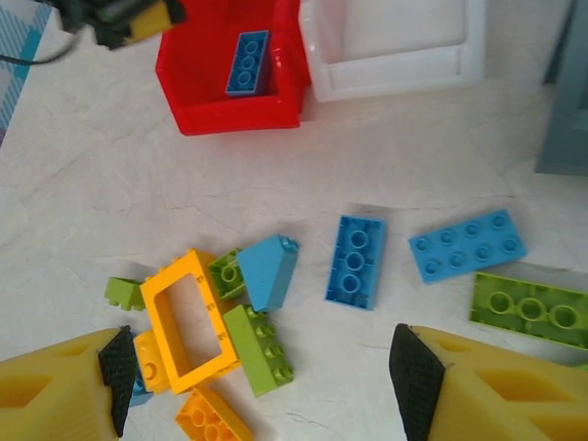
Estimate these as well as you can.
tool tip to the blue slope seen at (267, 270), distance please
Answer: I estimate 21.2 cm.
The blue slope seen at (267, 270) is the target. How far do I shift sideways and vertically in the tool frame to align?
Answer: The gripper should go 0.7 cm to the right and 11.1 cm down.
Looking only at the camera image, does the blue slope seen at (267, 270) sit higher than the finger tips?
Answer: Yes.
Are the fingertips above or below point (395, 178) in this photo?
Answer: In the photo, the fingertips are below point (395, 178).
